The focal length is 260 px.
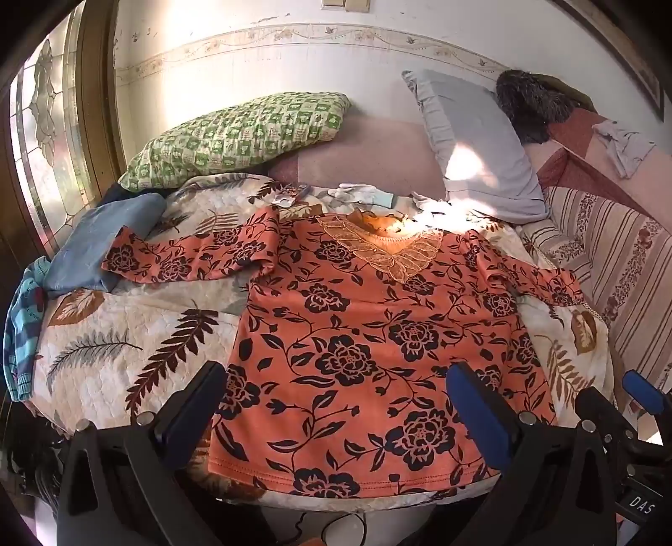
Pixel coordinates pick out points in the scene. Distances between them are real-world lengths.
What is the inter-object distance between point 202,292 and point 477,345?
0.45 meters

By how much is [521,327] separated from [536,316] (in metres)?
0.07

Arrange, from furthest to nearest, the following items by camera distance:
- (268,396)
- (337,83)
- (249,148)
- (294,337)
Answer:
1. (337,83)
2. (249,148)
3. (294,337)
4. (268,396)

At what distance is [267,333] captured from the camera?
33.1 centimetres

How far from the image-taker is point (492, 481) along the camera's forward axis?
216 mm

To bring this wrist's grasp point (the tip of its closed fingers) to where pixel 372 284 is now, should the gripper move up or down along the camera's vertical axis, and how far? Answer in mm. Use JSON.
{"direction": "up", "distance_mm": 42}

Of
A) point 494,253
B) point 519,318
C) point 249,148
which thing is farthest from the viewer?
point 249,148

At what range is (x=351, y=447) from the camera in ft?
0.79

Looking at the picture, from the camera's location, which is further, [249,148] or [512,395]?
[249,148]

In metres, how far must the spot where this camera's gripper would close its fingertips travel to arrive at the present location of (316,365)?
0.19

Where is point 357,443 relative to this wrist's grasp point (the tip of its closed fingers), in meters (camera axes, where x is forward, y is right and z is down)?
(0.113, 0.024, 0.133)

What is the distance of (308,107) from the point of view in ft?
1.89

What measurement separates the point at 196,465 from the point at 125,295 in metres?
0.32

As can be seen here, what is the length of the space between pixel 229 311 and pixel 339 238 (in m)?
0.26

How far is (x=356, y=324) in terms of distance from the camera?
0.35 metres

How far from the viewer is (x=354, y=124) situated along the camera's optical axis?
68.8 centimetres

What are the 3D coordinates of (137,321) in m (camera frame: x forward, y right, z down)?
(0.318, -0.313, 0.052)

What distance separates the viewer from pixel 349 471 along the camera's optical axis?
22.4 centimetres

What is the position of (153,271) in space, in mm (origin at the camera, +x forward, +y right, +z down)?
(401, -346, -33)

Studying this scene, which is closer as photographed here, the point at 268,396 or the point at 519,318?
the point at 268,396

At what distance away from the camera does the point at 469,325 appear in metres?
0.38

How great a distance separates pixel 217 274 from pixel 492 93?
43.69 inches

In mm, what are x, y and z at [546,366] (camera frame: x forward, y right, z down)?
(312, 357, 132)

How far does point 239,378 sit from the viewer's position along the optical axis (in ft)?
0.93

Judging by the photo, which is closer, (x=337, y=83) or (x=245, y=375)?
(x=245, y=375)

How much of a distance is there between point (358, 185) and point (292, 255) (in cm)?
33.0

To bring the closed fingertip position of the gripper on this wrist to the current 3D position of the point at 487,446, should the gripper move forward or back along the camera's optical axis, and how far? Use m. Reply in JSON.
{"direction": "back", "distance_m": 0.063}
